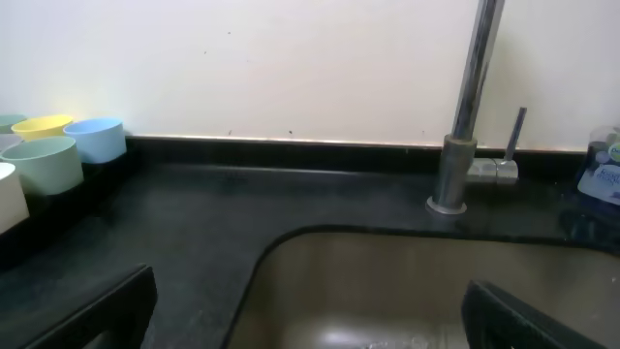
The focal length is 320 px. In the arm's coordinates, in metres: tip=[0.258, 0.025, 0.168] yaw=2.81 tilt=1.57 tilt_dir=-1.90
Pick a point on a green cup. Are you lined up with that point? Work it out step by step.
Green cup: at (44, 158)
Going straight down, the gripper lands: below the image
Error right in the image ~ -0.323 m
Error up in the image ~ 0.264 m
Image right, in the arm's axes = (cos(yaw), sin(yaw)) = (cos(2.81), sin(2.81)) = (-0.946, 0.326)
Image up, in the arm's axes = (-sin(yaw), cos(yaw)) = (-0.326, -0.946)
Move = error right * image right + error up * image up = -0.323 * (-0.946, 0.326) + 0.264 * (-0.326, -0.946) = (0.219, -0.355) m
Goal = tip + move = (0.258, 0.025) + (0.219, -0.355) = (0.477, -0.330) m
Length of the move = sqrt(0.219**2 + (-0.355)**2) = 0.417 m
Lined up (within 0.02 m)? 0.417 >= 0.02, so no
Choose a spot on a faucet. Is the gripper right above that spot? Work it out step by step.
Faucet: at (463, 169)
Going straight down, the gripper lands: below the image
Error right in the image ~ 0.172 m
Error up in the image ~ 0.264 m
Image right, in the arm's axes = (cos(yaw), sin(yaw)) = (cos(2.81), sin(2.81)) = (-0.946, 0.326)
Image up, in the arm's axes = (-sin(yaw), cos(yaw)) = (-0.326, -0.946)
Move = error right * image right + error up * image up = 0.172 * (-0.946, 0.326) + 0.264 * (-0.326, -0.946) = (-0.249, -0.194) m
Goal = tip + move = (0.258, 0.025) + (-0.249, -0.194) = (0.009, -0.169) m
Length of the move = sqrt((-0.249)**2 + (-0.194)**2) = 0.316 m
Lined up (within 0.02 m)? 0.316 >= 0.02, so no
